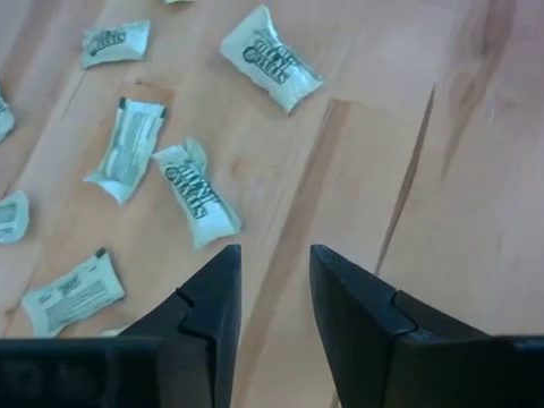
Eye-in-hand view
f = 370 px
Which is farther away in this picture, the point at (x=2, y=315) or the point at (x=390, y=124)?
=> the point at (x=2, y=315)
Which is farther away in this picture, the point at (x=516, y=103) or the point at (x=81, y=30)?
=> the point at (x=81, y=30)
Report the point-to-point distance between the point at (x=2, y=315) and the point at (x=516, y=103). Round it.
=> 28 cm
Find the distance between the point at (x=402, y=222) and the camera. Round it.
=> 16 cm
distance camera the point at (x=201, y=227)
Round it.
=> 17 cm
